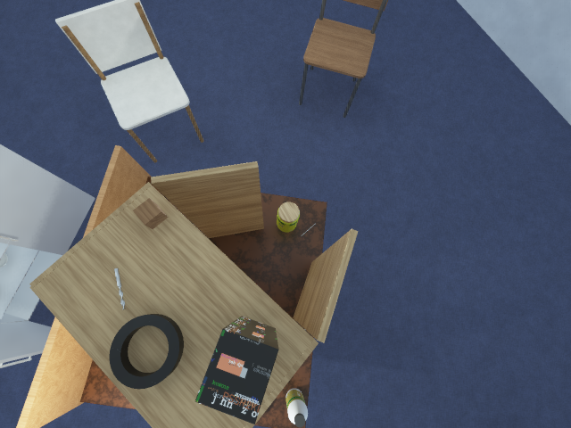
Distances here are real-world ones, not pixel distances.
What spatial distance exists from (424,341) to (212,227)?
5.488ft

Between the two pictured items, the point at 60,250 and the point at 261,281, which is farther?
the point at 60,250

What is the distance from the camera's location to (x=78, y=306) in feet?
1.618

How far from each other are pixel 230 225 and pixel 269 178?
1.200 meters

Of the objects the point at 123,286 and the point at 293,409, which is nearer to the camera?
the point at 123,286

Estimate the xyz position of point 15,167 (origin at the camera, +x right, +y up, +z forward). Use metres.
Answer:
(-1.351, 0.234, 1.405)

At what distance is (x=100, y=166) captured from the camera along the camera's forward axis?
6.856ft

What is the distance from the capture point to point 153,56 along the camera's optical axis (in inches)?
94.34

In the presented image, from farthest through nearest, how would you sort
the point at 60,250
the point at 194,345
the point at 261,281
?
the point at 60,250 > the point at 261,281 > the point at 194,345

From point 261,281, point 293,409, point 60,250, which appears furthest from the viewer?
point 60,250

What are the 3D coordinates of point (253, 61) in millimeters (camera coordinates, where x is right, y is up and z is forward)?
(-275, 1320, 2434)

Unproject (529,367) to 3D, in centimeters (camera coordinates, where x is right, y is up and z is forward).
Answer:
(160.4, -101.2, 184.5)

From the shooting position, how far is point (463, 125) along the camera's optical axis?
92.90 inches

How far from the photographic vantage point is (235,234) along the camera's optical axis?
1107 millimetres

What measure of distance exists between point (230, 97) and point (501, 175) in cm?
227.9

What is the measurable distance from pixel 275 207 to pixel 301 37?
2.102m

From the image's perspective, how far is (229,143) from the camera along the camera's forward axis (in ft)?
7.216

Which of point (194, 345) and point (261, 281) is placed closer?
point (194, 345)

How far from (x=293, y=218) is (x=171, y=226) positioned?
50.2 centimetres

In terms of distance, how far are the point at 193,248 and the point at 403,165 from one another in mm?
2073

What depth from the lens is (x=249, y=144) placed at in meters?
2.204

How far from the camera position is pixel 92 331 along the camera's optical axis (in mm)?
483

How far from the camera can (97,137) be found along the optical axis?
7.068ft
